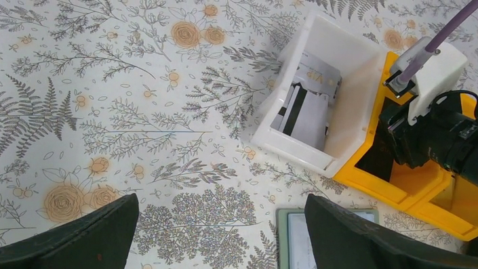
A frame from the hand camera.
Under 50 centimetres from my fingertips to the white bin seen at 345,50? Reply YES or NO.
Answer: YES
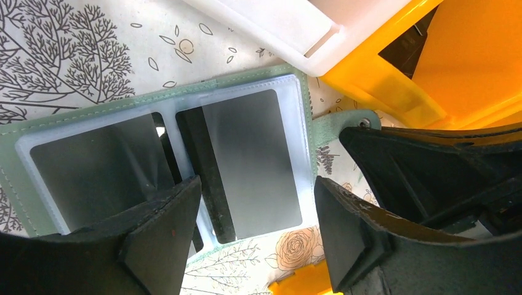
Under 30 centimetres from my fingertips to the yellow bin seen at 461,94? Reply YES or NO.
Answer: YES
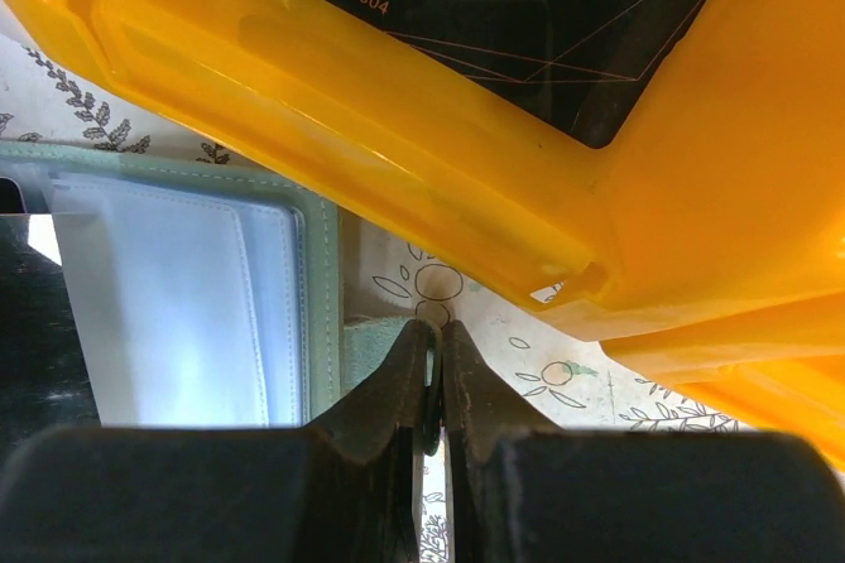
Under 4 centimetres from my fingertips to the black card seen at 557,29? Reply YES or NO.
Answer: NO
